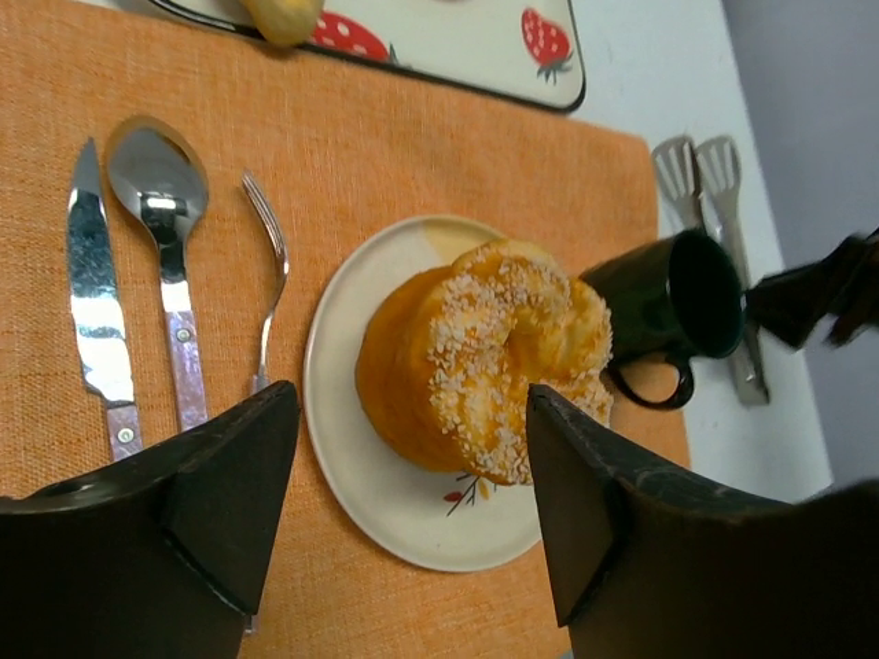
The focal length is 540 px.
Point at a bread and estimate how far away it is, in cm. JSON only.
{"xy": [484, 326], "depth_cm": 23.2}
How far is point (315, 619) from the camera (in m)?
0.257
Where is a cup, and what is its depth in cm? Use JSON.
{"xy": [651, 316], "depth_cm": 34.7}
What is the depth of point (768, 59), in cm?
70.8
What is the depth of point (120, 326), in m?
0.231
